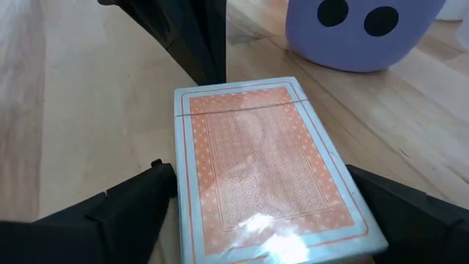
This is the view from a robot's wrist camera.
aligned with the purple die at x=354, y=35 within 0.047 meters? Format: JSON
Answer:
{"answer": false}
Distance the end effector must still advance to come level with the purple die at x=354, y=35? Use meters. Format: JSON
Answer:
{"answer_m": 0.051}
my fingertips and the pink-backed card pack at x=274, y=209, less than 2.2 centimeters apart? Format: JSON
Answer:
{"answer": false}
